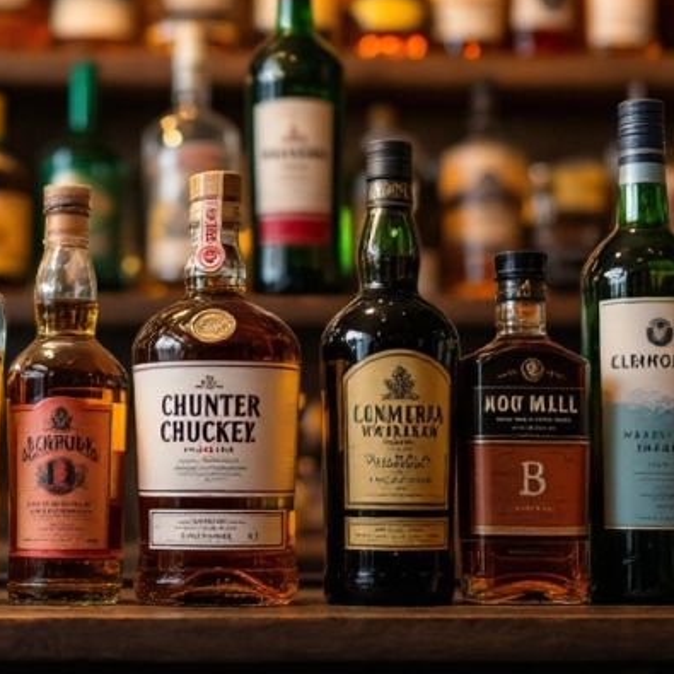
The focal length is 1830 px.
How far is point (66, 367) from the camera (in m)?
1.12
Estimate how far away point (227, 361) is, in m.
1.12
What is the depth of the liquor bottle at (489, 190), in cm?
233.6
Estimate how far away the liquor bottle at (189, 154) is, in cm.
215.4
